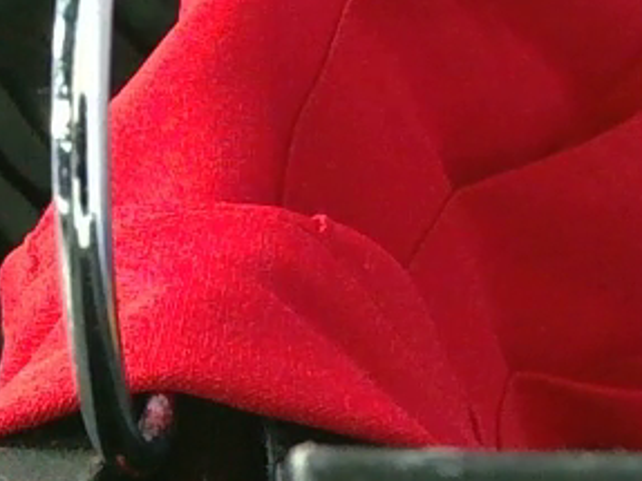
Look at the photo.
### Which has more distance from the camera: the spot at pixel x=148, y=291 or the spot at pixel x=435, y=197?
the spot at pixel x=435, y=197

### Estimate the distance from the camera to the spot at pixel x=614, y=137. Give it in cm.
20.4 cm

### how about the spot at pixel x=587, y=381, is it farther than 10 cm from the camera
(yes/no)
yes

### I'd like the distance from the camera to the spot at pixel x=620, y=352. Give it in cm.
21.0 cm

